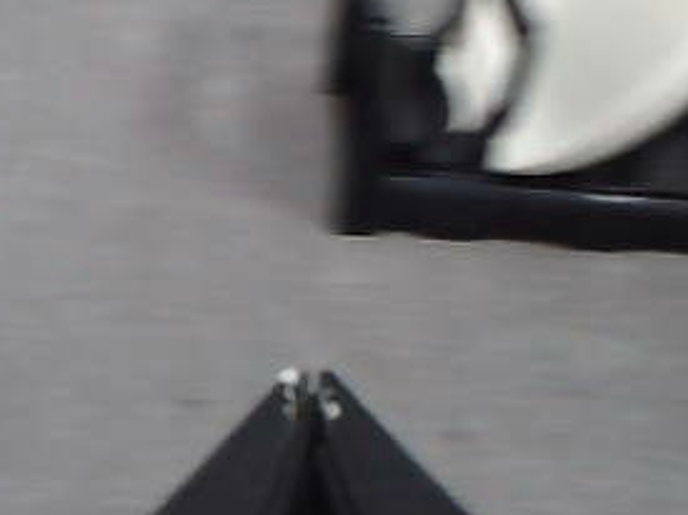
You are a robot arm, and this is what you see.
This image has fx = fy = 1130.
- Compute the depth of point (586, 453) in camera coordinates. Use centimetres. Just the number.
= 31.9
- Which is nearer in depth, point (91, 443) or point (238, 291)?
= point (91, 443)
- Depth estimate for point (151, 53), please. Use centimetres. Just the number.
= 48.4
